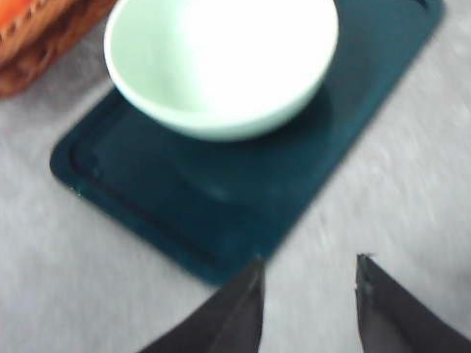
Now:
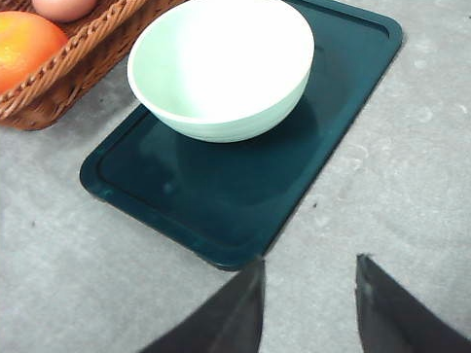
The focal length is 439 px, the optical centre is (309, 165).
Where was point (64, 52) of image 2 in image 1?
[29, 13]
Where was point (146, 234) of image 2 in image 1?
[124, 239]
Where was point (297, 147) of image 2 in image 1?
[306, 145]
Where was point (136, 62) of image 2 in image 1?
[116, 34]
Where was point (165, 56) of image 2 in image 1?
[155, 23]
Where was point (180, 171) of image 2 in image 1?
[167, 164]
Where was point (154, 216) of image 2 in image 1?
[134, 219]
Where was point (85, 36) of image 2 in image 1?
out of view
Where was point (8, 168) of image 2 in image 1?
out of view
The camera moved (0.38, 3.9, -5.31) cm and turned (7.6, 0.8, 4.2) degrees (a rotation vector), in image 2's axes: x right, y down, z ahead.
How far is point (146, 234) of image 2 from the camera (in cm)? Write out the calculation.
In image 1: (124, 239)
Lens distortion: small
With the camera's turn undone = (124, 239) rotated by (-7.6, -0.8, -4.2) degrees = (119, 316)
Shift in y = 316 - 234 = 82 px
Pixels from centre = 316 - 165 = 151 px
Depth = (focal length · move down - pixels from centre · move ahead) / shift = (439 · 3.9 - 151 · (-5.31)) / 82 = (1712.1 - (-801.81)) / 82 = 2513.91 / 82 = 30.7 cm
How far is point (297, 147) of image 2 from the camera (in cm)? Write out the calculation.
In image 1: (306, 145)
Lens distortion: small
With the camera's turn undone = (306, 145) rotated by (-7.6, -0.8, -4.2) degrees = (301, 204)
Shift in y = 204 - 147 = 57 px
Pixels from centre = 204 - 165 = 39 px
Depth = (focal length · move down - pixels from centre · move ahead) / shift = (439 · 3.9 - 39 · (-5.31)) / 57 = (1712.1 - (-207.09)) / 57 = 1919.19 / 57 = 33.7 cm
